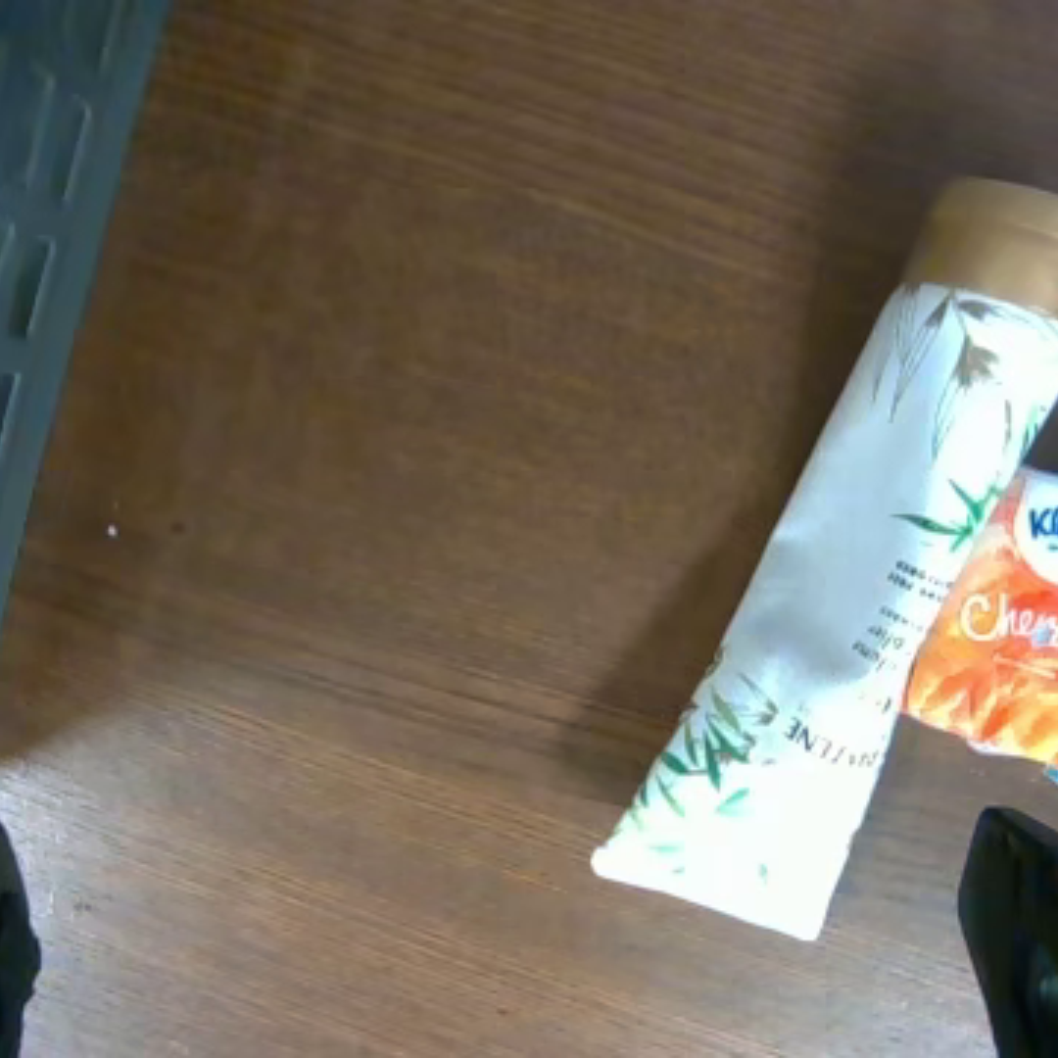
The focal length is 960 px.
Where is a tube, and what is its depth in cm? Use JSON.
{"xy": [742, 821], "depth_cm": 26.2}
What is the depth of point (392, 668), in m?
0.301
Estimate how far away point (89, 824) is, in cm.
31.4
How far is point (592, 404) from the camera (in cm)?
28.9
